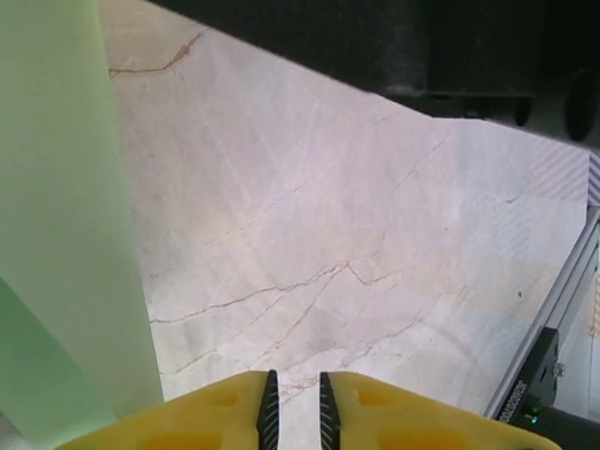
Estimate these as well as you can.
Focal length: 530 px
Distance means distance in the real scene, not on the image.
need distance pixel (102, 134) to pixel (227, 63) 3.8 cm
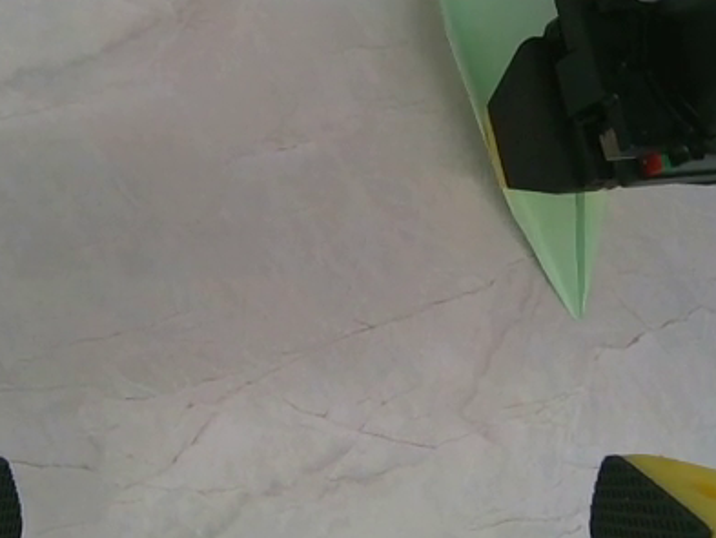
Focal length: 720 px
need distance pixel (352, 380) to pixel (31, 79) 16.8 cm
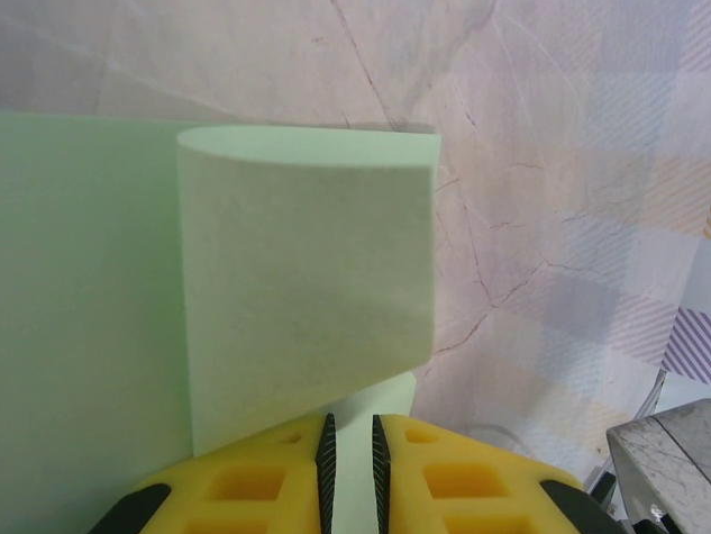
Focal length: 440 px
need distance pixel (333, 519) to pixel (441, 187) 8.3 cm
